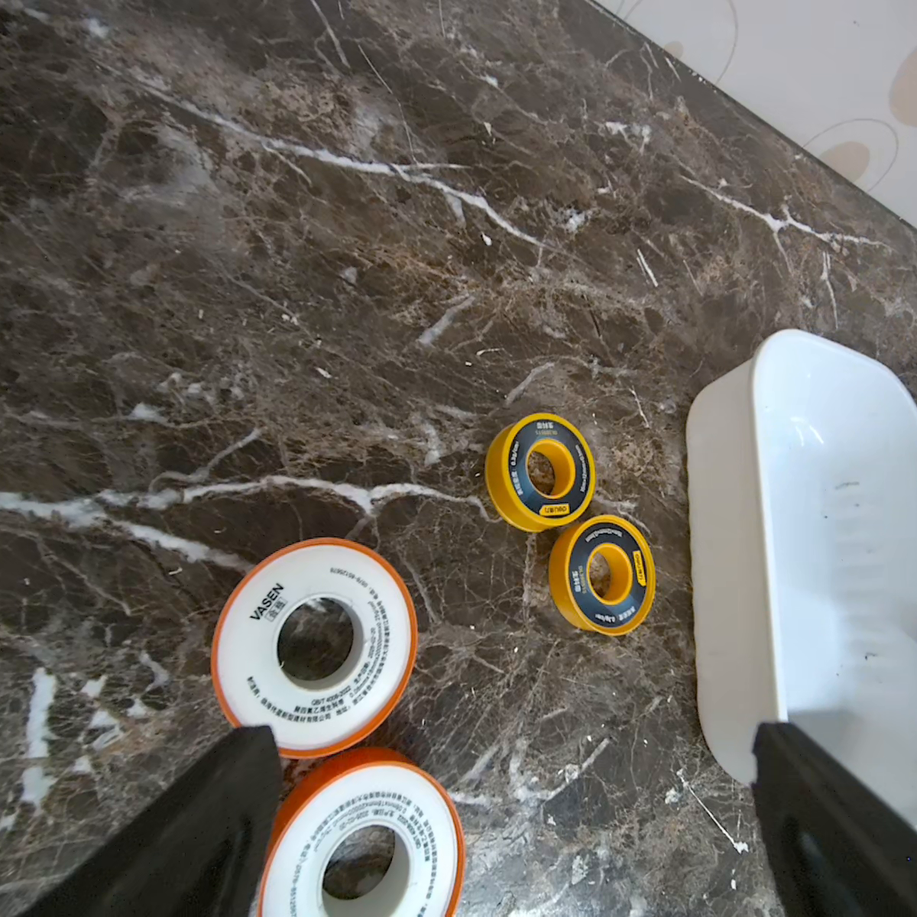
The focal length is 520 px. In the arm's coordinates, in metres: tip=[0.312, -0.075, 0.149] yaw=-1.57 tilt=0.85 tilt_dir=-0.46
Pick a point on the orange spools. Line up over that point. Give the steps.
Orange spools: pixel (315, 644)
Where the gripper would land: (371, 675)
Offset right in the picture ≈ -0.018 m
Offset up in the picture ≈ 0.011 m
Picture right, in the arm's axes = (cos(yaw), sin(yaw)) = (cos(-1.57), sin(-1.57)) = (0.001, -1.000)
Picture up, in the arm's axes = (-sin(yaw), cos(yaw)) = (1.000, 0.001)
Move = offset right * picture right + offset up * picture up = -0.018 * (0.001, -1.000) + 0.011 * (1.000, 0.001) = (0.011, 0.018) m
New position = tip + move = (0.312, -0.075) + (0.011, 0.018) = (0.323, -0.057) m
Length of the move = sqrt(0.011^2 + 0.018^2) = 0.021 m
Lined up already (within 0.02 m)? 0.021 >= 0.02, so no
